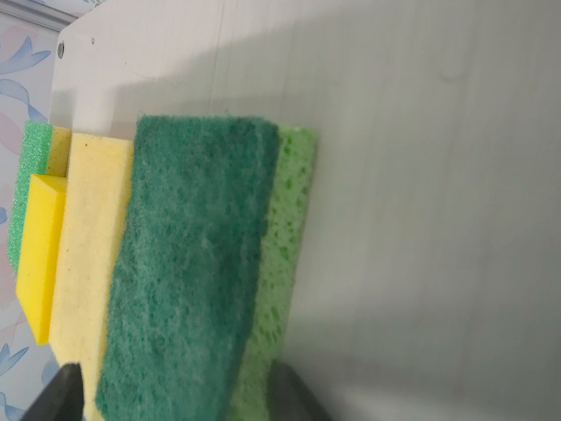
- depth of pixel (x=451, y=333)
Report lengths in millimetres. Just the number.
= 81
- From where the camera stands, is pixel (x=149, y=253) or pixel (x=493, y=194) closer?
= pixel (x=493, y=194)
- Give an estimate of the distance between pixel (x=451, y=333) and pixel (x=39, y=186). Report lengths in millimetres. Just the number.
= 224
- Determine the distance from pixel (x=149, y=253) to pixel (x=43, y=298). Report lengths in millimetres. Just the number.
= 114
- Is pixel (x=12, y=62) more distant from the camera than 920 mm? Return a boolean.
= false
- Checking: how far is pixel (x=171, y=383) from my camera right now in millimetres? Just the number.
= 108
- Please compute the straight-line distance between pixel (x=171, y=383) and pixel (x=12, y=62). Report lengths in millimetres. Just the number.
= 692
